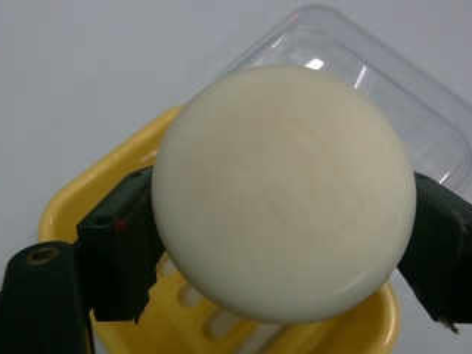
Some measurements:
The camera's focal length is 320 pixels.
For a two-finger grasp, how wide is the soap bar at (285, 191)? Answer: 59 millimetres
The soap bar at (285, 191) is how far from the yellow tray at (174, 328)? Answer: 103 millimetres
Determine whether the yellow tray at (174, 328) or the soap bar at (285, 191) is closer to the camera. Answer: the soap bar
